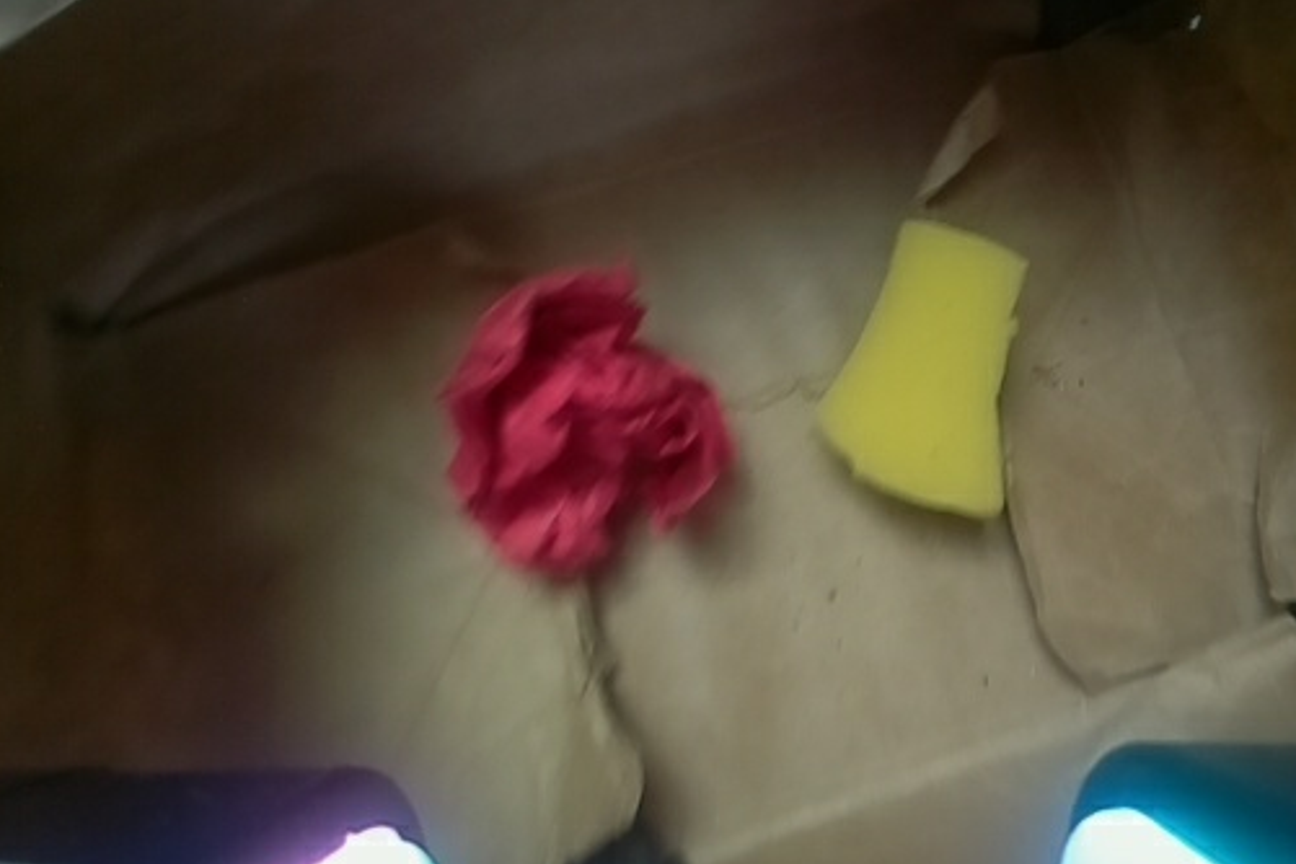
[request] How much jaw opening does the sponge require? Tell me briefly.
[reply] Best guess: 1.2 in.
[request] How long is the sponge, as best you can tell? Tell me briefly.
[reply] close to 2.2 in
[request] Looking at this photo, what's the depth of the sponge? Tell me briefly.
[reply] Somewhere near 7.0 in.
